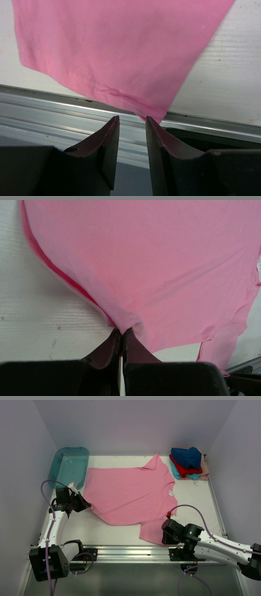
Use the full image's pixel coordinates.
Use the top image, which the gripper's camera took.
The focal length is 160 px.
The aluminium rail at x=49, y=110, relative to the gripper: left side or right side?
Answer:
Left
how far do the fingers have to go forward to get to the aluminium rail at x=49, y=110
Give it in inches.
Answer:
About 1.8 in
